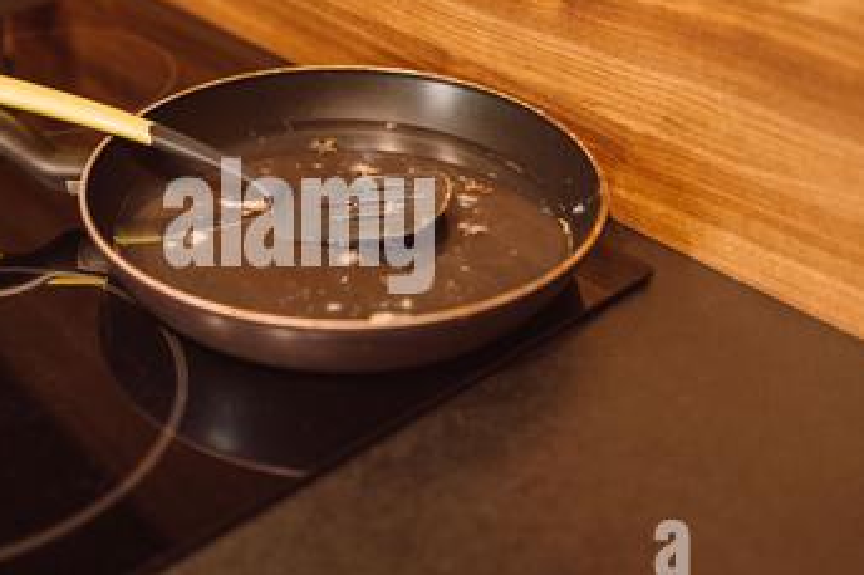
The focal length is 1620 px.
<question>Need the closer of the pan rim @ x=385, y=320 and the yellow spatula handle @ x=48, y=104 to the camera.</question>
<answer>The pan rim</answer>
